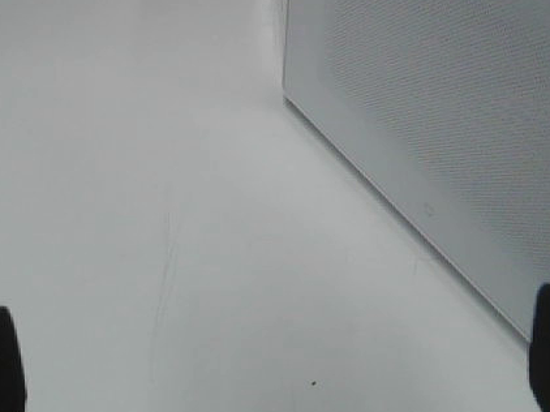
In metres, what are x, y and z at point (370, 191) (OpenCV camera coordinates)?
(0.073, -0.011, 0.487)

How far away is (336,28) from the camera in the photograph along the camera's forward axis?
433 mm

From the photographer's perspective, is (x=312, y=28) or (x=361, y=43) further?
(x=312, y=28)

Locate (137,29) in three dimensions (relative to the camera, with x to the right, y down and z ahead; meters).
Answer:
(-0.131, -0.168, 0.609)

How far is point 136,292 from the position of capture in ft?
1.391

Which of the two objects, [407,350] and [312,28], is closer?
[407,350]

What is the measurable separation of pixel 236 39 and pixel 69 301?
0.301 m

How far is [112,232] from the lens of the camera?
17.92 inches

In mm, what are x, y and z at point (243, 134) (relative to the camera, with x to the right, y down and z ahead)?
(-26, -58, 521)

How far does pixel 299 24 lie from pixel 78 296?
0.247m

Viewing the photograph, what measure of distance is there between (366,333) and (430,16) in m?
0.195

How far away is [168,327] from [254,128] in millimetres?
190

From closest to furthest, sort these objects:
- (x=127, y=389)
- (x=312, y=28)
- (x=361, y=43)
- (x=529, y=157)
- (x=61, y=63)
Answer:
1. (x=529, y=157)
2. (x=127, y=389)
3. (x=361, y=43)
4. (x=312, y=28)
5. (x=61, y=63)

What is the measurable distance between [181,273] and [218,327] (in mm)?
49

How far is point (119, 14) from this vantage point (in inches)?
24.50

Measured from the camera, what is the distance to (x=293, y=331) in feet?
1.341

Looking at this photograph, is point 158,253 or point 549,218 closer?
point 549,218

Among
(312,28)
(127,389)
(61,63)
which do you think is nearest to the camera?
(127,389)

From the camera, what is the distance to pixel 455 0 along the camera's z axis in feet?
1.090

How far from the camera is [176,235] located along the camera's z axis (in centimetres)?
45.5

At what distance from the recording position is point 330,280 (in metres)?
0.433

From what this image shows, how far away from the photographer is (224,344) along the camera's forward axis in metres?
0.402

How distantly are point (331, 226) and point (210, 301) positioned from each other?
0.104 meters
